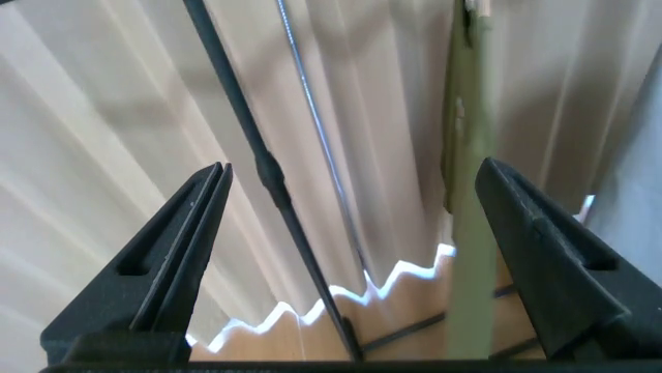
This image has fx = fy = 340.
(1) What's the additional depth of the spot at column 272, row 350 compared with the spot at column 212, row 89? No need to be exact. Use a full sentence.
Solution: The additional distance from the camera to the spot at column 272, row 350, beyond the spot at column 212, row 89, is 502 mm.
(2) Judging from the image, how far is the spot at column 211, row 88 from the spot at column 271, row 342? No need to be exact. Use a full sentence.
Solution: Measured point to point, the spot at column 211, row 88 and the spot at column 271, row 342 are 842 mm apart.
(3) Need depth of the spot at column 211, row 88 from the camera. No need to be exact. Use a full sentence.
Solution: Relative to the camera, the spot at column 211, row 88 sits at a depth of 565 mm.
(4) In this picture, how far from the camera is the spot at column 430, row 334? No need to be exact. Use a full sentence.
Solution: In camera coordinates, the spot at column 430, row 334 has a depth of 1033 mm.
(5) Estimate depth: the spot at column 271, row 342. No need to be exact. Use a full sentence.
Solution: The camera is separated from the spot at column 271, row 342 by 1078 mm.
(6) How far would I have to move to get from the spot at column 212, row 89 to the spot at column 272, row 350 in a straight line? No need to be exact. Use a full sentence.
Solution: The distance of the spot at column 212, row 89 from the spot at column 272, row 350 is about 853 mm.
